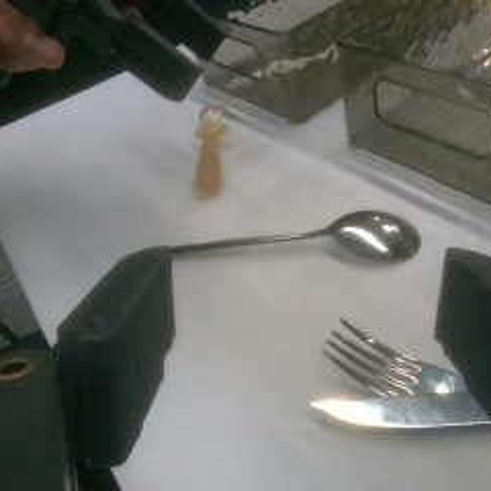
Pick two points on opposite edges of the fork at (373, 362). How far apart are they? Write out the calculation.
Physical span ≈ 5.3 cm
Opposite edges: (328, 341), (435, 392)
Span in pixels = √((435 − 328)² + (392 − 341)²) = 119 px
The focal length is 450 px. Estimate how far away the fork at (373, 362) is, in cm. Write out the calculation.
Distance from the camera = focal length × physical span ÷ span in pixels = 450 × 5.3 ÷ 119 = 20.0 cm
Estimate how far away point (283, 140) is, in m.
0.36
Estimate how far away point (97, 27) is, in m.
0.21
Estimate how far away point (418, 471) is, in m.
0.17
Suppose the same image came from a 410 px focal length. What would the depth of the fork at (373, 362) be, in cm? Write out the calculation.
Distance from the camera = focal length × physical span ÷ span in pixels = 410 × 5.3 ÷ 119 = 18.3 cm
